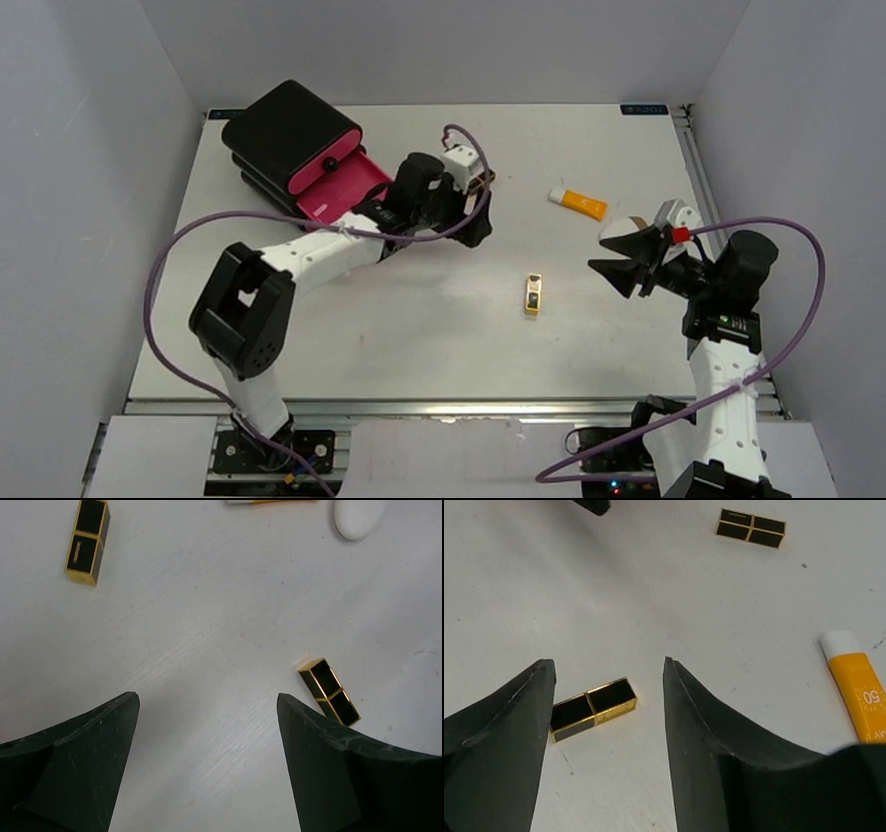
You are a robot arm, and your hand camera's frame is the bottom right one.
To grasp the orange tube at (867, 699), the jaws have to slide right.
The remaining forward travel before the fingers are even with the orange tube at (867, 699) is 9.6 cm.
